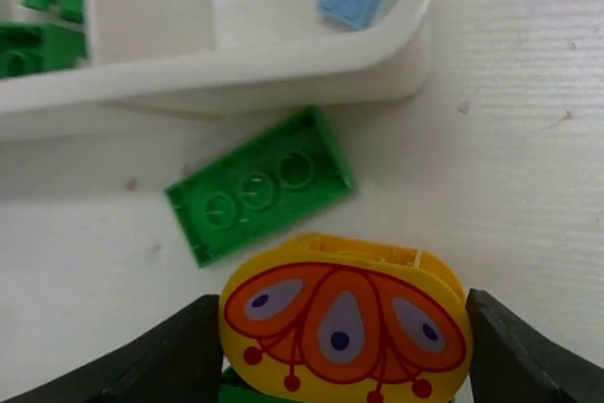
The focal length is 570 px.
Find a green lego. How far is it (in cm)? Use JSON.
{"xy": [287, 173], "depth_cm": 19.5}
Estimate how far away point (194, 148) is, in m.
0.212
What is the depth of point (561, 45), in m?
0.179
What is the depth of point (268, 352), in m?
0.138
